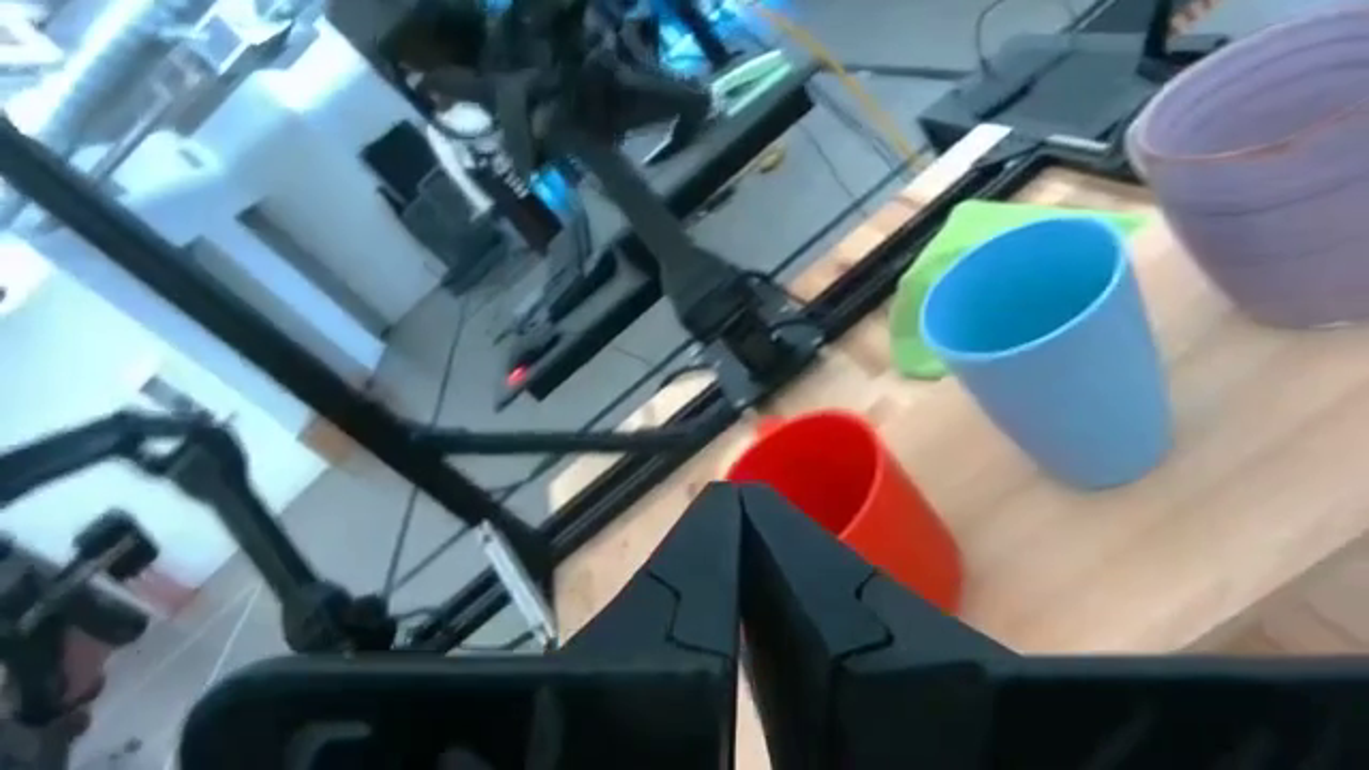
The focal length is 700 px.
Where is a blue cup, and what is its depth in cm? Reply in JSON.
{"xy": [1034, 311], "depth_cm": 31.3}
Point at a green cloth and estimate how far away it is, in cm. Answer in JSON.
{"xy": [980, 217], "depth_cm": 71.7}
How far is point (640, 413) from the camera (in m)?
0.96
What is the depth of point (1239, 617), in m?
0.24
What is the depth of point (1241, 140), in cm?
29.6
